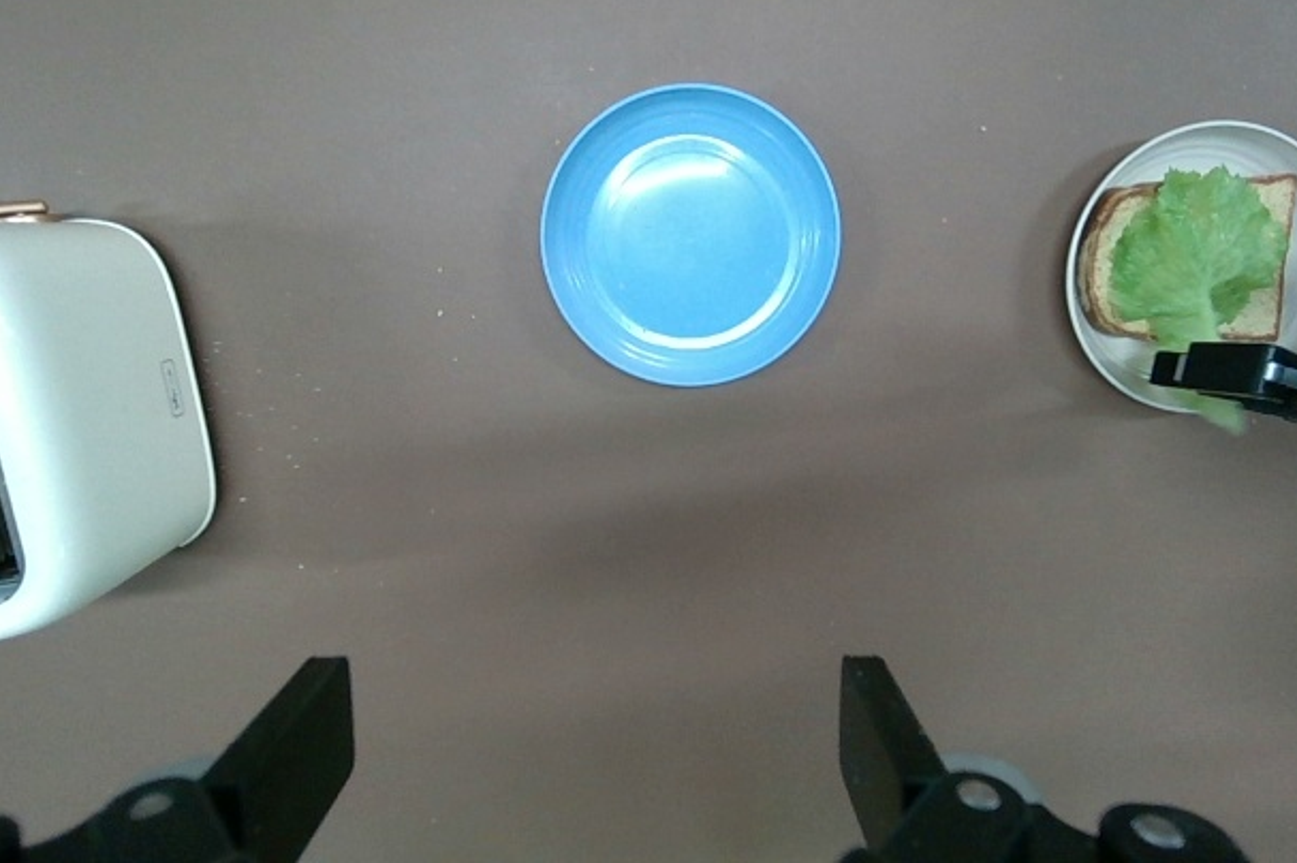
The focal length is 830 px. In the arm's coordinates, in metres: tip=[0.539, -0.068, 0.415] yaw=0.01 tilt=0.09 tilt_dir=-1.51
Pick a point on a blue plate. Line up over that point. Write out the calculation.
Blue plate: at (691, 221)
Where the gripper would land: (634, 341)
Error right in the image ≈ 0.041 m
Error up in the image ≈ 0.081 m
Image right, in the arm's axes = (cos(yaw), sin(yaw)) = (cos(0.01), sin(0.01)) = (1.000, 0.010)
Image up, in the arm's axes = (-sin(yaw), cos(yaw)) = (-0.010, 1.000)
Move = error right · image right + error up · image up = 0.041 · (1.000, 0.010) + 0.081 · (-0.010, 1.000) = (0.040, 0.081) m
Goal = tip + move = (0.539, -0.068) + (0.040, 0.081) = (0.579, 0.013) m
Length of the move = √(0.040² + 0.081²) = 0.090 m
Lined up before moving (within 0.02 m)? 0.090 ≥ 0.02, so no
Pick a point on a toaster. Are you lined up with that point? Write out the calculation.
Toaster: at (86, 458)
Where the gripper would land: (634, 341)
Error right in the image ≈ -0.298 m
Error up in the image ≈ -0.038 m
Image right, in the arm's axes = (cos(yaw), sin(yaw)) = (cos(0.01), sin(0.01)) = (1.000, 0.010)
Image up, in the arm's axes = (-sin(yaw), cos(yaw)) = (-0.010, 1.000)
Move = error right · image right + error up · image up = -0.298 · (1.000, 0.010) + (-0.038) · (-0.010, 1.000) = (-0.298, -0.041) m
Goal = tip + move = (0.539, -0.068) + (-0.298, -0.041) = (0.241, -0.109) m
Length of the move = √((-0.298)² + (-0.041)²) = 0.301 m
Lined up (within 0.02 m)? 0.301 ≥ 0.02, so no
